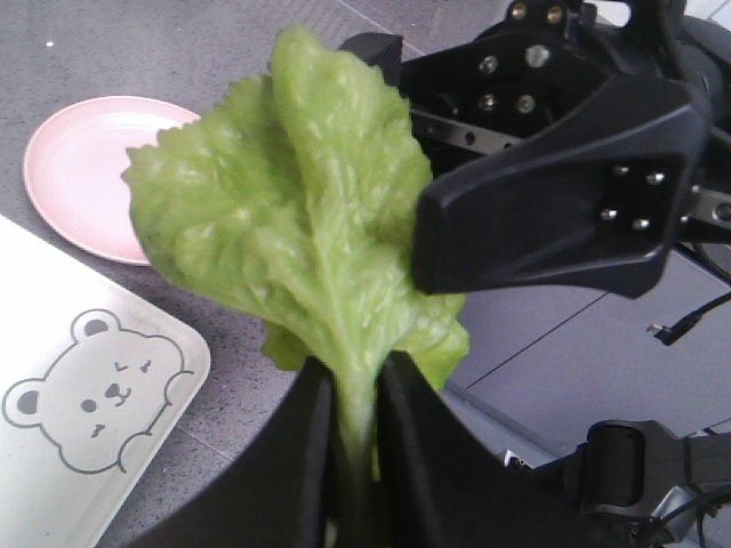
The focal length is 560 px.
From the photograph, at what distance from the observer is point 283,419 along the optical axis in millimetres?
91

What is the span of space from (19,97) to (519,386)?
116.9cm

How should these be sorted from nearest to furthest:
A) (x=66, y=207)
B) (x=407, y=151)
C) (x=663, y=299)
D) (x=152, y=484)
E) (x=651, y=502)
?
(x=407, y=151)
(x=651, y=502)
(x=152, y=484)
(x=66, y=207)
(x=663, y=299)

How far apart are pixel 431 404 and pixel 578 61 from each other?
124mm

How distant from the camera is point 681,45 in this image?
20.3 centimetres

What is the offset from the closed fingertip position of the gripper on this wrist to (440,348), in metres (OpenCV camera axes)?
(0.019, -0.008, 0.005)

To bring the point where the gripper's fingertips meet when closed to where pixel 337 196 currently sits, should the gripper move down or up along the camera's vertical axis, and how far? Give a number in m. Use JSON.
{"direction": "up", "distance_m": 0.041}

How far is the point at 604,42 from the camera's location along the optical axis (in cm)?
17.9

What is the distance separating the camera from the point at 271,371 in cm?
47.8

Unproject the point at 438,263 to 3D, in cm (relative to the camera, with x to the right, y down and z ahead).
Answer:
(1.7, 0.3, 11.4)

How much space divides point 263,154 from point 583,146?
70mm

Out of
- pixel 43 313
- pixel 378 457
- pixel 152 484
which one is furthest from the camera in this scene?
pixel 43 313

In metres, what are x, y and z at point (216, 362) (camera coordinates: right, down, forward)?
(-0.113, 0.094, 0.472)

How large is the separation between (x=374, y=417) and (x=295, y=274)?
0.031 metres

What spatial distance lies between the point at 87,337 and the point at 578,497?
42.8cm

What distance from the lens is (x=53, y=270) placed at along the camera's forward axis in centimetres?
44.9

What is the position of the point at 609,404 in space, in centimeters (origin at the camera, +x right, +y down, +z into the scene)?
(56.8, 34.4, 126.7)

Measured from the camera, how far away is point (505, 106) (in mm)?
191

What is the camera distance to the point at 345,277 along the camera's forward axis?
0.373 ft

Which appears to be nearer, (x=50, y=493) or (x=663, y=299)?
(x=50, y=493)

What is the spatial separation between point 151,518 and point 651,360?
3.449 ft

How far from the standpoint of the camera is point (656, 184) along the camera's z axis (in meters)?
0.140

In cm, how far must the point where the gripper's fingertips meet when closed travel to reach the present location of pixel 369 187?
4.4

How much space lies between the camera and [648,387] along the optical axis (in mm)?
1184

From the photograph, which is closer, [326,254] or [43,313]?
[326,254]

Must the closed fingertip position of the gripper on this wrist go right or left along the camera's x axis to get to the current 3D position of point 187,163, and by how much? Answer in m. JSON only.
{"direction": "left", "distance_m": 0.038}
